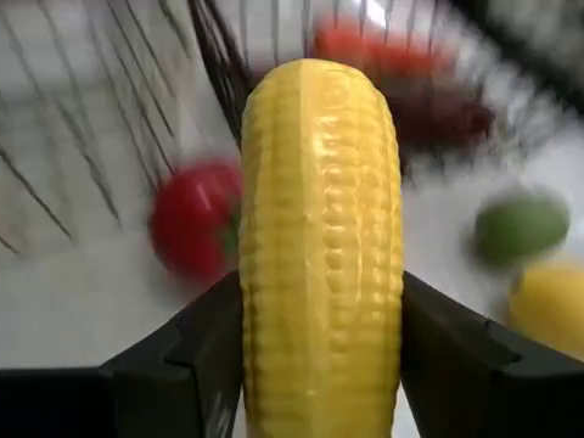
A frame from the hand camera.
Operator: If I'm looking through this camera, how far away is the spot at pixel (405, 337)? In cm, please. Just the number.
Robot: 8.9
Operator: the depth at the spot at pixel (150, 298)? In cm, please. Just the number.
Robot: 23.2
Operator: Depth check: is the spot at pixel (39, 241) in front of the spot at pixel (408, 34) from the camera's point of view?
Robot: Yes
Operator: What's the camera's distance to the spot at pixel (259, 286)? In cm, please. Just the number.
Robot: 8.4
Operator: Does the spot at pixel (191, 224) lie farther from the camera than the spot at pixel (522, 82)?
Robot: No
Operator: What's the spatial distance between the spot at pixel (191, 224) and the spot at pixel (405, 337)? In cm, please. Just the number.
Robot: 13.1
